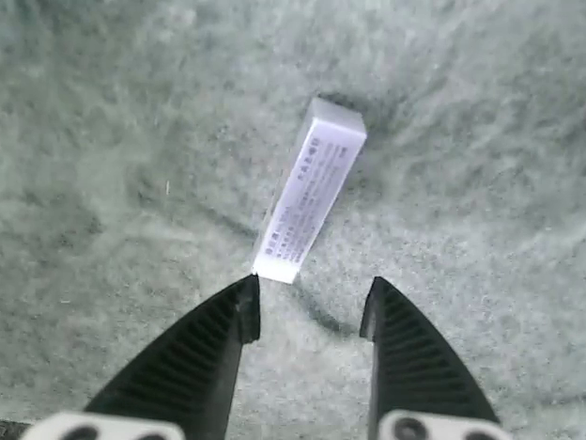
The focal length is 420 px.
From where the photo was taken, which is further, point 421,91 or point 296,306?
point 296,306

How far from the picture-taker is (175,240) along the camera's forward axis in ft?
0.513

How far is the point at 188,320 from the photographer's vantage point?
109 millimetres

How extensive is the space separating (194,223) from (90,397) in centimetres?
13.0

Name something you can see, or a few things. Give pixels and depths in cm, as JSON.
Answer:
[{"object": "white eraser", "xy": [314, 190], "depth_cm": 12.8}]

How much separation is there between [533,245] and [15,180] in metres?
0.182

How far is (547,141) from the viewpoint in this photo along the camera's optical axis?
0.129 m

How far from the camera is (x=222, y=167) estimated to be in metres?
0.138

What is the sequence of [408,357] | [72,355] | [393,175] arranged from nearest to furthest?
[408,357] < [393,175] < [72,355]

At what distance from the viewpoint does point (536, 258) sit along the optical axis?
0.510ft

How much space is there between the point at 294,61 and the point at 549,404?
0.205 meters

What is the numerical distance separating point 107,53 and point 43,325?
0.128 m

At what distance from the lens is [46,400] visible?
22.0 centimetres

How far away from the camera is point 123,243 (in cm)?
15.8

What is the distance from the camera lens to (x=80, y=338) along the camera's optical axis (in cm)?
19.1

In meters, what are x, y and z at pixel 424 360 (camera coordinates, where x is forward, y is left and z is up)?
(0.095, -0.030, -0.032)

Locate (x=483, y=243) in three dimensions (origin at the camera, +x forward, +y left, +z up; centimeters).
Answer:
(15.2, -6.9, -0.8)

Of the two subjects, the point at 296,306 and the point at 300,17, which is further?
the point at 296,306
